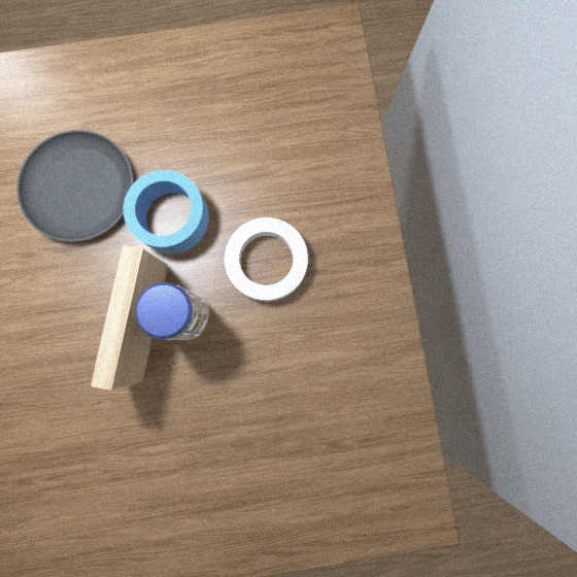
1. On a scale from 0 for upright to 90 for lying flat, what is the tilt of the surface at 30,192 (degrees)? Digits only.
60
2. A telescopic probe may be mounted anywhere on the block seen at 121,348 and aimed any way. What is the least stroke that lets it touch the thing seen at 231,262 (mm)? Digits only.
85
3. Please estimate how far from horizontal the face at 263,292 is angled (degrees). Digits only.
0
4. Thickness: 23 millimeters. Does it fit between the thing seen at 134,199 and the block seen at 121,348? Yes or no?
No.
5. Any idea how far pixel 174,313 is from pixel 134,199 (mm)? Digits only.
192
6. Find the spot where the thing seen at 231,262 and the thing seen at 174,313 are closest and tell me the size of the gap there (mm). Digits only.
47
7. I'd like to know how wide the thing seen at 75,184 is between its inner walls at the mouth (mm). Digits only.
159
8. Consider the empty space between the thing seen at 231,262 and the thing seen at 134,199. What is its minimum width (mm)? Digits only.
42
